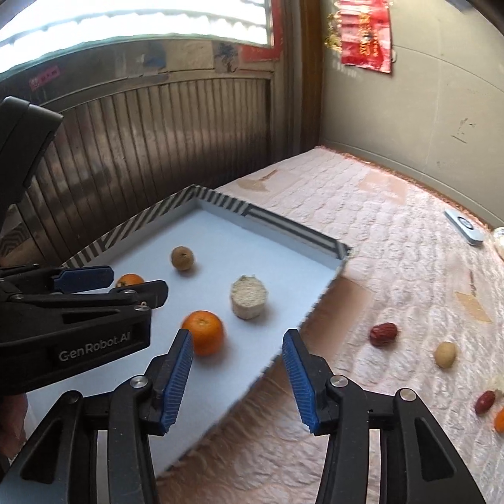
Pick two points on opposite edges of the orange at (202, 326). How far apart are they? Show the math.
True size ≈ 3.5 cm
Endpoints: (195, 311), (216, 353)
Apparent size = √((216 - 195)² + (353 - 311)²) = 47 px
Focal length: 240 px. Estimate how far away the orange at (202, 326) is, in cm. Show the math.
Distance from the camera = focal length × true size / apparent size = 240 × 3.5 / 47 = 17.9 cm
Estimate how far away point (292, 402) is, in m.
0.150
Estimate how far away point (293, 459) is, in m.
0.121
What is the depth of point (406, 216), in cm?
31.3
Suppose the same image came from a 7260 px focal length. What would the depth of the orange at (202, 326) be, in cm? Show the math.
Distance from the camera = focal length × true size / apparent size = 7260 × 3.5 / 47 = 540.6 cm
